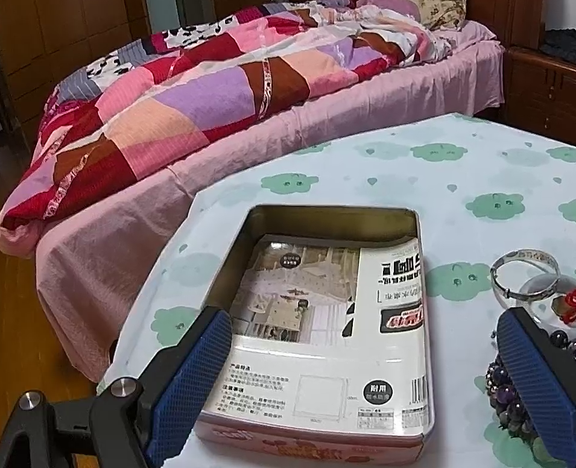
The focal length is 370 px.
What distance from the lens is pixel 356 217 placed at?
32.0 centimetres

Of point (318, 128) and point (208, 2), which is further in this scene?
point (208, 2)

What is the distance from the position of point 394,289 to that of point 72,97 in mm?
1622

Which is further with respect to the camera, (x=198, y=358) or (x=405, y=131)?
(x=405, y=131)

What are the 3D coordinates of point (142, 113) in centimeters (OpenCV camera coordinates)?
(-38.4, -29.5, 86.8)

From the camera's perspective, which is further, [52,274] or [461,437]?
[52,274]

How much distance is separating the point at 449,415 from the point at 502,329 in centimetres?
13.8

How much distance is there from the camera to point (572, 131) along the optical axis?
1207 mm

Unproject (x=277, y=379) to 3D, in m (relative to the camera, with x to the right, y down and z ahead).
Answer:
(-0.011, 0.100, 0.244)

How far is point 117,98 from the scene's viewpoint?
1.003 meters

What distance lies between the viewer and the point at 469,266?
0.293 metres

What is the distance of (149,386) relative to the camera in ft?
0.261

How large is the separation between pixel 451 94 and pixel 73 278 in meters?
1.369

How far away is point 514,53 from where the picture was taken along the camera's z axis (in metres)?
1.281

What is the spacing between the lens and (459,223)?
33.5 centimetres

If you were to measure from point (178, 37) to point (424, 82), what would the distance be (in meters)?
1.471

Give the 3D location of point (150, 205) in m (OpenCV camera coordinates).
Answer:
(-0.321, -0.059, 0.819)

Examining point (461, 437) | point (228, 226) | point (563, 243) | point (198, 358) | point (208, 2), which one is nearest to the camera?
point (198, 358)

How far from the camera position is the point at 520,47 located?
1.314m

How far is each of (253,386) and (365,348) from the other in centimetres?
8.4

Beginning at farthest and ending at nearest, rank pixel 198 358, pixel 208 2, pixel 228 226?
pixel 208 2, pixel 228 226, pixel 198 358

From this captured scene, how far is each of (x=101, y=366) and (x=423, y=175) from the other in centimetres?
90.4

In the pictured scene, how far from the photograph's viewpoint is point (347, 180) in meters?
0.420
